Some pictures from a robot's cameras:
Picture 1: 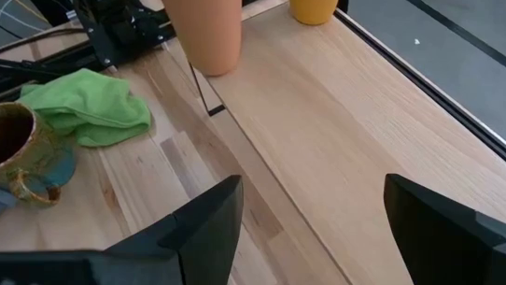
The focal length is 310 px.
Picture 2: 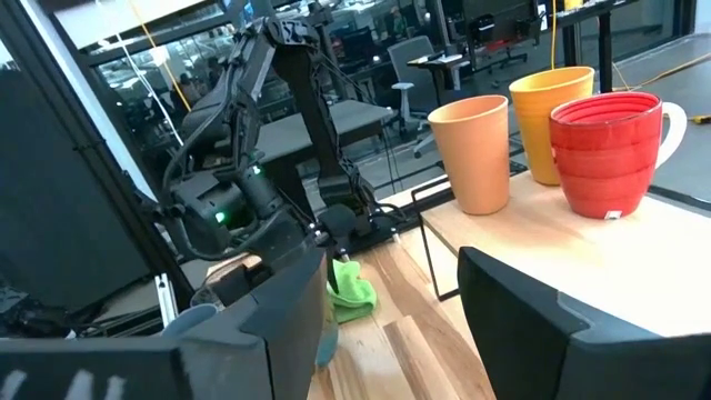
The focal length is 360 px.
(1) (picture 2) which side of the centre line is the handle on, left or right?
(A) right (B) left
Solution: (A)
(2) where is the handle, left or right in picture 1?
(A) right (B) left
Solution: (B)
